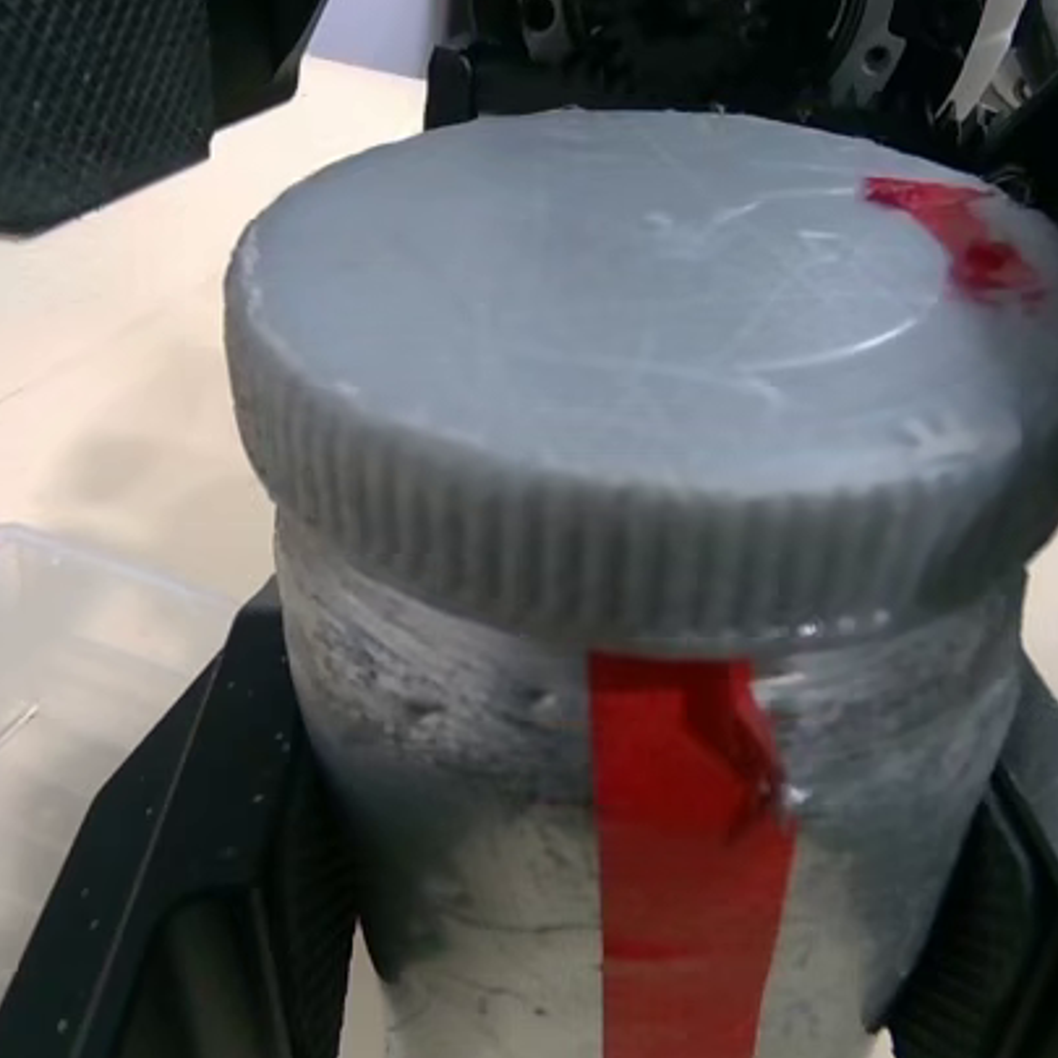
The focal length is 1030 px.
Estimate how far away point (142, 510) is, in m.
0.294
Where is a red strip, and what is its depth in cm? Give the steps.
Position in the image: (696, 850)
Edges: (603, 898), (786, 893)
Size in the image = √((786 − 603)² + (898 − 893)²) = 183 px
Real size ≈ 1.0 cm
Depth = focal length × real size / size in the image = 1030 × 1.0 / 183 = 5.6 cm
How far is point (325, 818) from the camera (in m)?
0.069
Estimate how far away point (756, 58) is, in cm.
12.3
